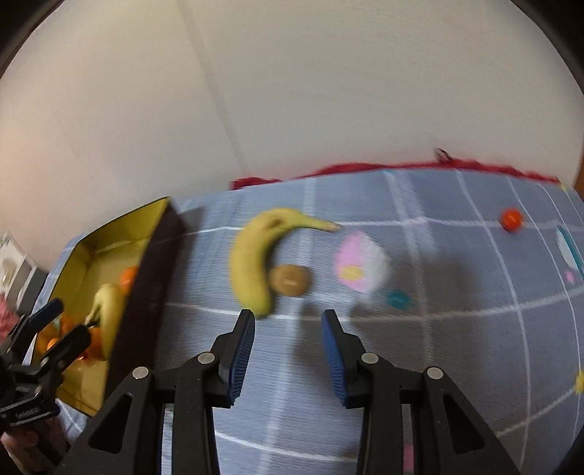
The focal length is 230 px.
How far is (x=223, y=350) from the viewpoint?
0.269 ft

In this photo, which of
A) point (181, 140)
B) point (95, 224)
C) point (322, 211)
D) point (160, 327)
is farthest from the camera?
point (95, 224)

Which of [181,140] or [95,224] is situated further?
[95,224]

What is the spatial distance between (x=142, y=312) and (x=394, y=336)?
217 mm

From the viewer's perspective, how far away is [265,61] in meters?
0.201

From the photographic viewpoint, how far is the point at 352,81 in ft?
0.684

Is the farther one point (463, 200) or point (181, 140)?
point (181, 140)

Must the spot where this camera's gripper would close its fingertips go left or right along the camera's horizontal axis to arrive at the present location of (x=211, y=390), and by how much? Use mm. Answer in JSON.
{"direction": "left", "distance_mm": 27}

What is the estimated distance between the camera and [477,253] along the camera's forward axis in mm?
162

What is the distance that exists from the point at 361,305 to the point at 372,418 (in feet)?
0.411

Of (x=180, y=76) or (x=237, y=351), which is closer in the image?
(x=237, y=351)

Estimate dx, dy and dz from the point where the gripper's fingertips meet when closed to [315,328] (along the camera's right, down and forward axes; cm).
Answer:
(2.0, 2.0, 3.6)

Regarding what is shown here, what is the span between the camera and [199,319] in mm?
192

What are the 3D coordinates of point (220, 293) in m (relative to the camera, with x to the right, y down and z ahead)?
(-0.063, 0.037, 0.205)

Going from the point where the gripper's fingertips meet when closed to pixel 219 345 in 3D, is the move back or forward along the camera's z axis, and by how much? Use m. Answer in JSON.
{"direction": "back", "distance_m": 0.043}

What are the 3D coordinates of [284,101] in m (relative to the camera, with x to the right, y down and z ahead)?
(-0.004, -0.201, 0.244)

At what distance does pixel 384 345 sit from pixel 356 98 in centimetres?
27.9

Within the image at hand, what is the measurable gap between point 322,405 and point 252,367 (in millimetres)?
60

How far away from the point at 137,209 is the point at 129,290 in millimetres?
163

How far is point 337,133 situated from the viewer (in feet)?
0.890

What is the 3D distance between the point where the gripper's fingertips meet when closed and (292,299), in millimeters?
57

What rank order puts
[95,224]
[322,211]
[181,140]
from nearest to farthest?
[322,211], [181,140], [95,224]

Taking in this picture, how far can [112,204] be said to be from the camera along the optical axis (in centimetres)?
42.4

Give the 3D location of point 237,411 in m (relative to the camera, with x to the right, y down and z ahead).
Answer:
(-0.036, 0.115, 0.133)

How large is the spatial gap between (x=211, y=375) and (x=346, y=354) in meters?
0.052

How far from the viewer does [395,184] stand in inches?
9.55

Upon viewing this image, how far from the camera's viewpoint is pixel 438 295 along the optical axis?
0.152 meters
